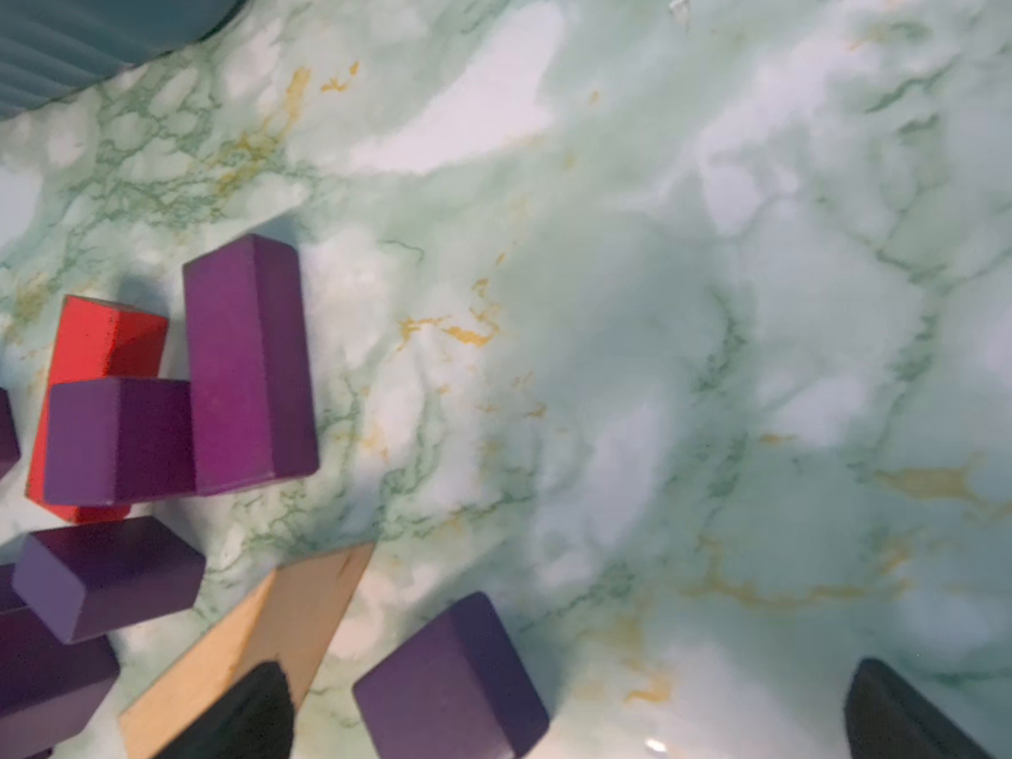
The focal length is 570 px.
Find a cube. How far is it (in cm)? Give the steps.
Pixel: (451, 706)
Opposite edges: (377, 754), (520, 659)
Apparent size = sqrt((520 - 377)^2 + (754 - 659)^2) = 172 px
Actual size ≈ 3.4 cm
Depth = focal length * actual size / apparent size = 570 * 3.4 / 172 = 11.3 cm
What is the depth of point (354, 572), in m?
0.137
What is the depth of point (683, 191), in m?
0.119
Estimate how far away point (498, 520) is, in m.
0.128
